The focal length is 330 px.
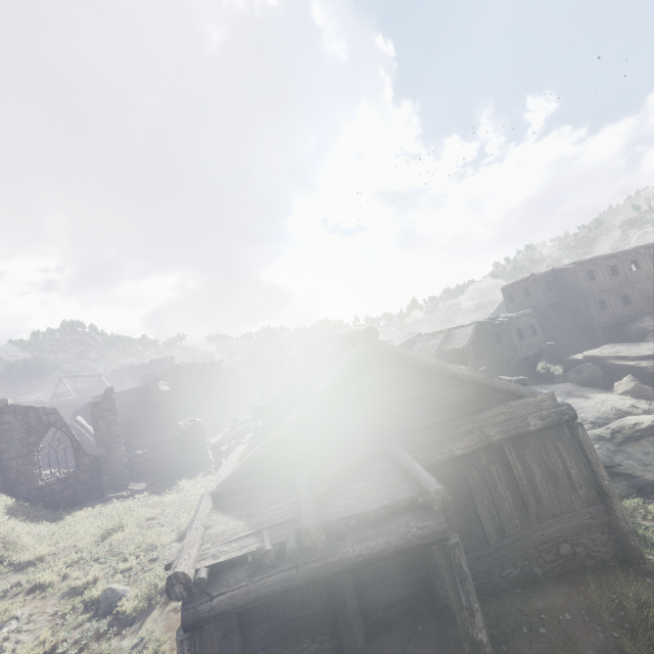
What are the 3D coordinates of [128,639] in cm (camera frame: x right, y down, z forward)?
(-491, 771, 808)

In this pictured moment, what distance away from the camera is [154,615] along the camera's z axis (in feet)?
28.1

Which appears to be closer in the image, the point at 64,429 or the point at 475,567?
the point at 475,567

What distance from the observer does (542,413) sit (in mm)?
8391

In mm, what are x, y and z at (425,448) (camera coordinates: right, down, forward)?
(2431, 2986, 8062)

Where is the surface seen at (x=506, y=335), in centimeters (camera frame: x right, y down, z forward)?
(1337, 65, 2438)

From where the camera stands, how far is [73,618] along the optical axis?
29.2 feet

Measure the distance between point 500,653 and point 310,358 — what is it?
53.5 meters

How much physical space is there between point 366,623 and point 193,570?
4.35 metres

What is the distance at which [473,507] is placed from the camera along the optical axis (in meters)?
7.87

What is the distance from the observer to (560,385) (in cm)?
1975

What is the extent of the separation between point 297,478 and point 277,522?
1226 millimetres

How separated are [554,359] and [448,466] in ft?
103

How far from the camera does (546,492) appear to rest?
8031 millimetres

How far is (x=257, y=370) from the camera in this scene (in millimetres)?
64562

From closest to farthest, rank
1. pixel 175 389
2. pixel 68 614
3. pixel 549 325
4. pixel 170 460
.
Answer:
pixel 68 614, pixel 170 460, pixel 549 325, pixel 175 389

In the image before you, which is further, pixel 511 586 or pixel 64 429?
pixel 64 429

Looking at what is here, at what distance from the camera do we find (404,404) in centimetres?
818

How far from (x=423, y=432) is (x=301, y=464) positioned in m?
3.09

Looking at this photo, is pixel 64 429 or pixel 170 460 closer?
pixel 64 429

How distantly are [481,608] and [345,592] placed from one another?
3.03m

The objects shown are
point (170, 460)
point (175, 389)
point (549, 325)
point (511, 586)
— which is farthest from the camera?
point (175, 389)

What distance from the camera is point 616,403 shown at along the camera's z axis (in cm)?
1530
